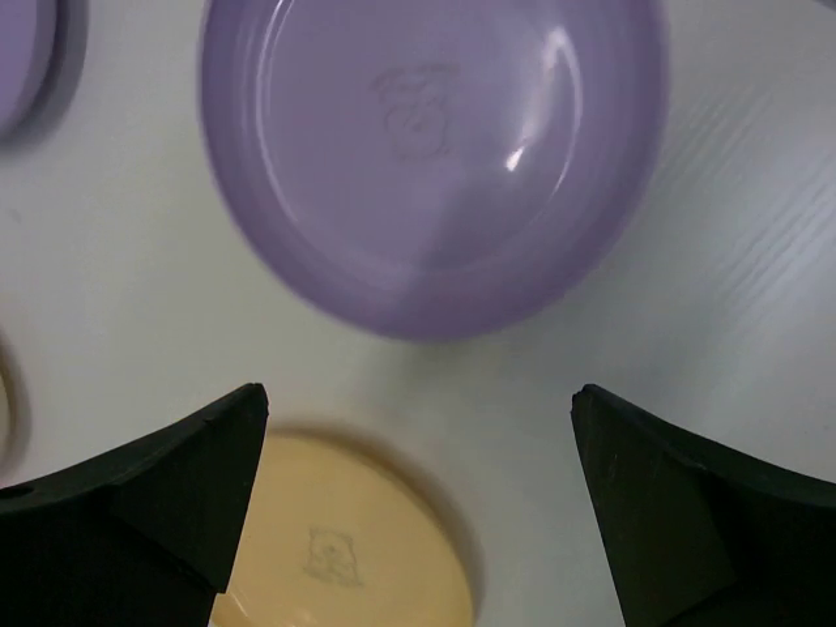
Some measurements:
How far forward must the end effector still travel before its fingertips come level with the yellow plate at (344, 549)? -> 21mm
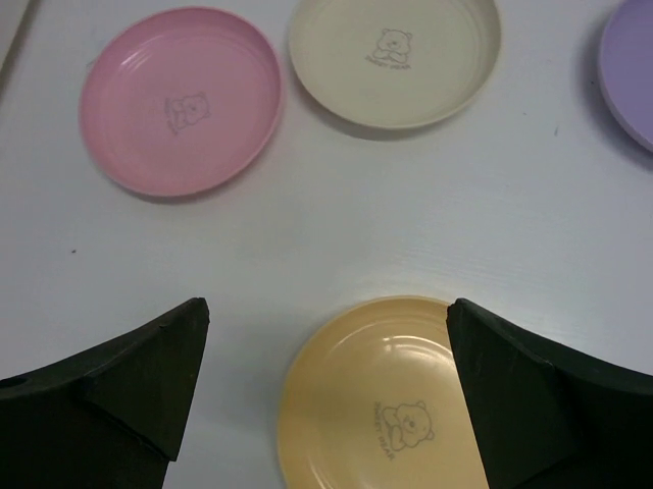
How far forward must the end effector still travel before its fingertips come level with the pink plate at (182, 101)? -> 291mm
